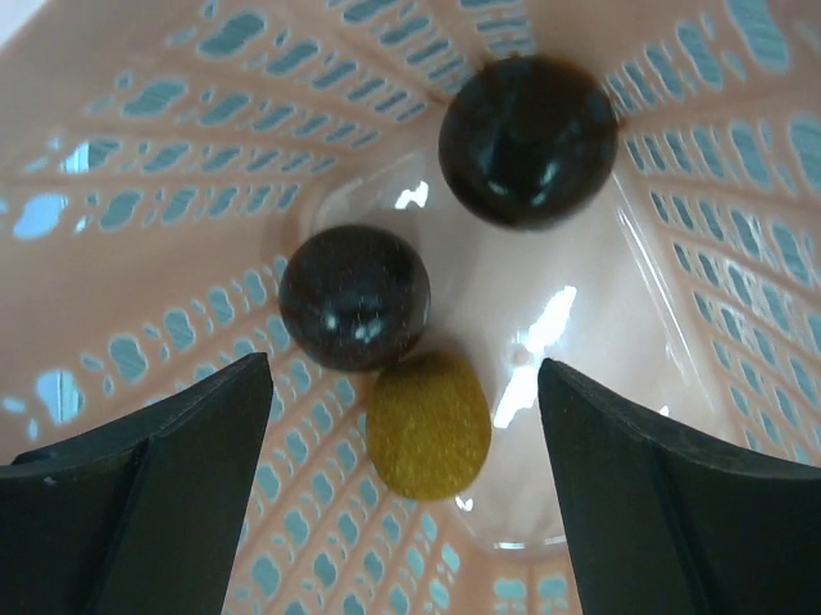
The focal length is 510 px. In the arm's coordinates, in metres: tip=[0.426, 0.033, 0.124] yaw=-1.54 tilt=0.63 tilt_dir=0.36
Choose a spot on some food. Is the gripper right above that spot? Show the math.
Food: at (429, 417)
Spot straight below the gripper: (453, 287)
Gap right in the image: about -0.003 m
Gap up in the image: about -0.049 m
Image right, in the arm's axes = (cos(yaw), sin(yaw)) = (cos(-1.54), sin(-1.54)) = (0.031, -1.000)
Image up, in the arm's axes = (-sin(yaw), cos(yaw)) = (1.000, 0.031)
Move = gap right * image right + gap up * image up = -0.003 * (0.031, -1.000) + (-0.049) * (1.000, 0.031) = (-0.049, 0.001) m
Goal = tip + move = (0.426, 0.033) + (-0.049, 0.001) = (0.377, 0.034) m
Length of the move = sqrt((-0.049)^2 + 0.001^2) = 0.049 m
Lined up (within 0.02 m)? 0.049 >= 0.02, so no
